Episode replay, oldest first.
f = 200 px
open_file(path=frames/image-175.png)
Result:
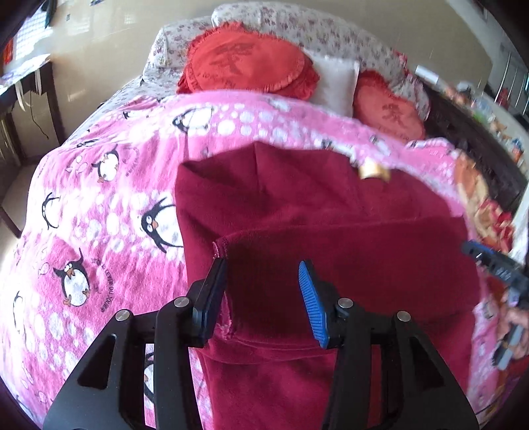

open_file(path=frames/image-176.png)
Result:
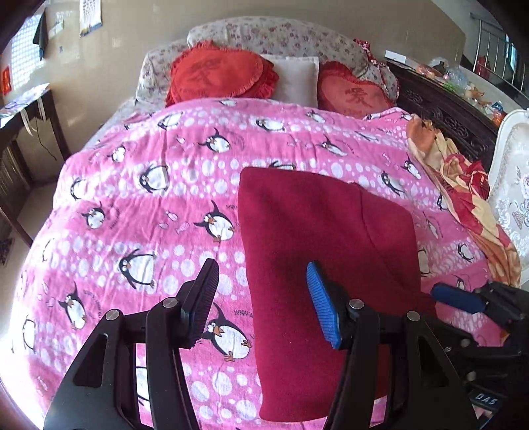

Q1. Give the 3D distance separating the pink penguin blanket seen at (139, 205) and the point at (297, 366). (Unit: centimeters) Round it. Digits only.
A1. 27

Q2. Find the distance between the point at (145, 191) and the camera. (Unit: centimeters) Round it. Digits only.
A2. 27

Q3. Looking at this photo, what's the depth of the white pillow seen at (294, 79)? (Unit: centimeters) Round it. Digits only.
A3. 64

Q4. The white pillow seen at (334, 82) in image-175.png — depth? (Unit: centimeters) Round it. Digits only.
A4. 53

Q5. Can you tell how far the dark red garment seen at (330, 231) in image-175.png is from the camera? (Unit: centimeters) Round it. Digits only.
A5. 15

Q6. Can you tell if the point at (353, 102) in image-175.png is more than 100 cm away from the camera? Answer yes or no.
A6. No

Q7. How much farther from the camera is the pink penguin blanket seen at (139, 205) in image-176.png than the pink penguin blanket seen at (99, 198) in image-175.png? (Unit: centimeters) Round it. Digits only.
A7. 9

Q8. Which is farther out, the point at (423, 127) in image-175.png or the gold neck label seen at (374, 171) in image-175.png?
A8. point at (423, 127) in image-175.png

